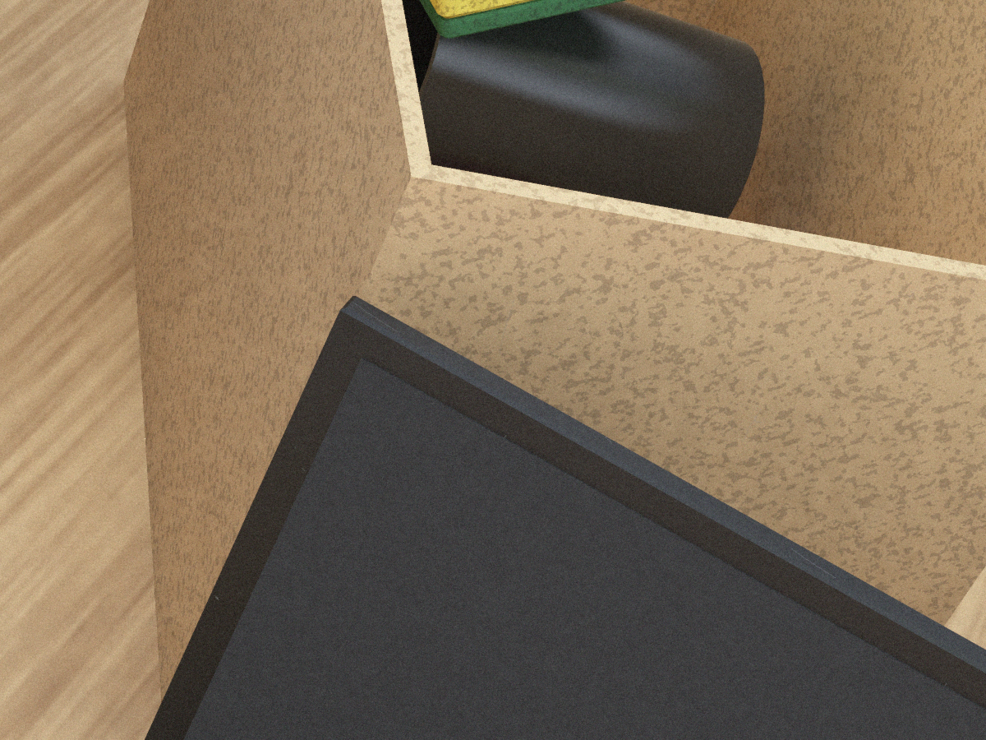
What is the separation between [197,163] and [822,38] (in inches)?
8.22

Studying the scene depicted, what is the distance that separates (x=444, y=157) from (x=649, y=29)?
3.07 inches

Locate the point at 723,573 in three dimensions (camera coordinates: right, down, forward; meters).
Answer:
(0.051, 0.045, 0.601)

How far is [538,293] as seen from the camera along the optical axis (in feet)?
2.129

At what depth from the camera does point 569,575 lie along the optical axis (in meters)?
0.614

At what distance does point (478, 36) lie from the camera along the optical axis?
80.6 cm

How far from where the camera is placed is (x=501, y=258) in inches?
25.16

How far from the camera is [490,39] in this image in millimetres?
808

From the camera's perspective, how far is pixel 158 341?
84.6 cm

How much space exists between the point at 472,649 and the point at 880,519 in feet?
0.478

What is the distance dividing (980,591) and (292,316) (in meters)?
0.329

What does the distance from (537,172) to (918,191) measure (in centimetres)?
11.5

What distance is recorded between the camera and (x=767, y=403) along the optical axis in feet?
2.254

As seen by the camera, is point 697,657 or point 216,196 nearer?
point 697,657

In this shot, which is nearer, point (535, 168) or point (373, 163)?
point (373, 163)

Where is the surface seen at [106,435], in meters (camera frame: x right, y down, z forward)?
(-0.120, 0.020, 0.839)

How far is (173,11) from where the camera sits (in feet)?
2.955

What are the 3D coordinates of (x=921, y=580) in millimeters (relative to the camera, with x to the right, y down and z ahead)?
(118, 58, 747)

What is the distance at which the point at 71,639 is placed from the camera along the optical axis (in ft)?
2.550

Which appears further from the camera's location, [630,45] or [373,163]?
[630,45]

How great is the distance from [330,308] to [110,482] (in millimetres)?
185
